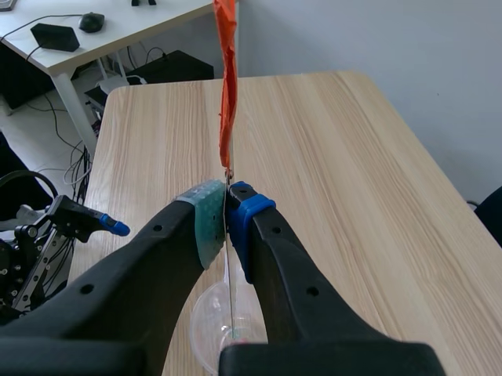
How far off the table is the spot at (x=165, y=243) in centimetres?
31.3 cm
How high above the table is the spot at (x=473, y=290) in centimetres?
0.0 cm
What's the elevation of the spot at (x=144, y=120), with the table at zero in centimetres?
0.0 cm
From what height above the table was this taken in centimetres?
38.8 cm
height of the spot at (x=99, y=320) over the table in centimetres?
32.6 cm
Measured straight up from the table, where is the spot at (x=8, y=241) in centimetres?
9.3 cm
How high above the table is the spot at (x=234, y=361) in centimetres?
33.9 cm
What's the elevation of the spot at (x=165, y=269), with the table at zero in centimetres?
30.8 cm
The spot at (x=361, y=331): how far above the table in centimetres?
32.8 cm
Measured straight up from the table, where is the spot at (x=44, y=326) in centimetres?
33.0 cm
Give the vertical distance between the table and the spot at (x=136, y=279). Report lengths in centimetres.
31.9 cm
